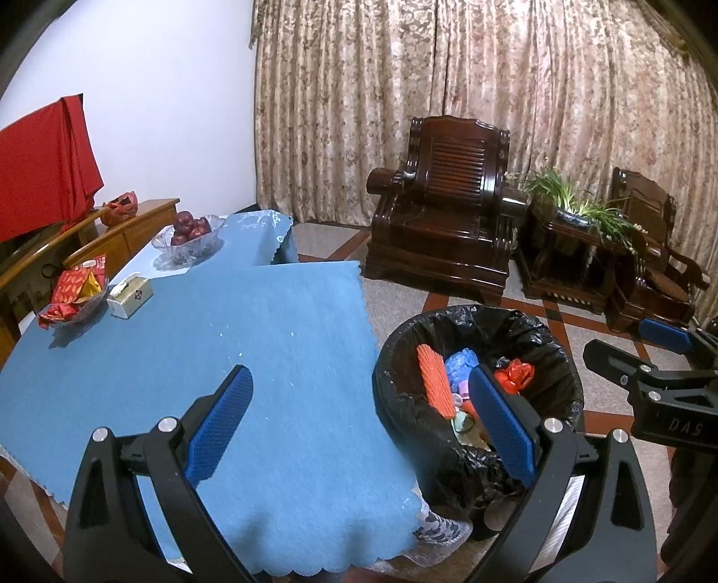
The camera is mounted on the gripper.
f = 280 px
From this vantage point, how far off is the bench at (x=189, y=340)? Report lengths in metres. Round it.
About 0.46 metres
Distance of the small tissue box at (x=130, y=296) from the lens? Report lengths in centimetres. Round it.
About 50 centimetres
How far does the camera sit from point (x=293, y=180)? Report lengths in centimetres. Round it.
About 237 centimetres
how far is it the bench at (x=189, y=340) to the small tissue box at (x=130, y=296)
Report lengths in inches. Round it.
About 10 inches
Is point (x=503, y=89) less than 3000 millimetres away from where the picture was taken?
Yep
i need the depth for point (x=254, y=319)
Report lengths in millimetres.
About 523 millimetres
